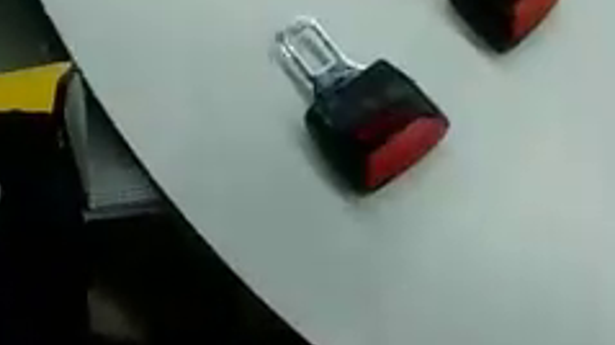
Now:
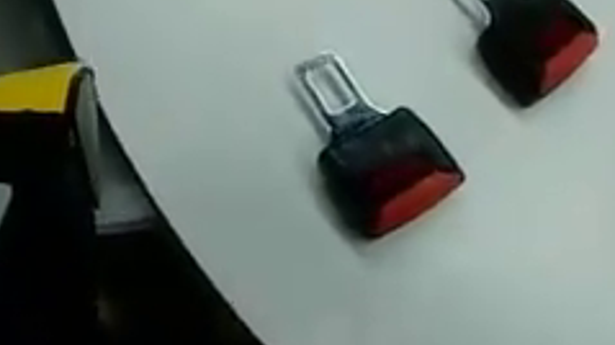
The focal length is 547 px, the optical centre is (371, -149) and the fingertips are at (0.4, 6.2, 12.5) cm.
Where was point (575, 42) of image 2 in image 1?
out of view
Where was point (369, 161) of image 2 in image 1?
[354, 116]
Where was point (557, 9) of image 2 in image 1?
out of view
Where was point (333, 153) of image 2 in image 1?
[318, 112]
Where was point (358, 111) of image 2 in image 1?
[338, 70]
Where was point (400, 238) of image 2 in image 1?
[393, 189]
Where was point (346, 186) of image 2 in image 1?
[335, 144]
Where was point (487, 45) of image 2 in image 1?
out of view
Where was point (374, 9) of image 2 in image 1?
out of view
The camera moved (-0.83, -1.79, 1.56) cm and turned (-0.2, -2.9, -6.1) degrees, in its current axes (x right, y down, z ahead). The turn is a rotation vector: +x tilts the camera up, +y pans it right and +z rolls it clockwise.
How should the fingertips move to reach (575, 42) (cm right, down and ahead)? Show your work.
Same point in image 1: out of view, so can't triangulate
Depth by eye ≈ 25.3 cm
Right of the camera ≈ 10.4 cm
Down from the camera ≈ 9.8 cm
From the fingertips = (right, down, depth) - fingertips = (10.4, 9.8, 25.3) - (0.4, 6.2, 12.5) = (10.0, 3.6, 12.8) cm
Would the fingertips close on that exact spot? no
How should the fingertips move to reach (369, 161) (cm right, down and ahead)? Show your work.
Same point in image 1: (354, 116)
Lens distortion: too large to triangulate
Depth by eye ≈ 20.5 cm
Right of the camera ≈ -0.1 cm
Down from the camera ≈ 13.2 cm
From the fingertips = (right, down, depth) - fingertips = (-0.1, 13.2, 20.5) - (0.4, 6.2, 12.5) = (-0.5, 7.0, 8.0) cm
Would the fingertips close on that exact spot? no
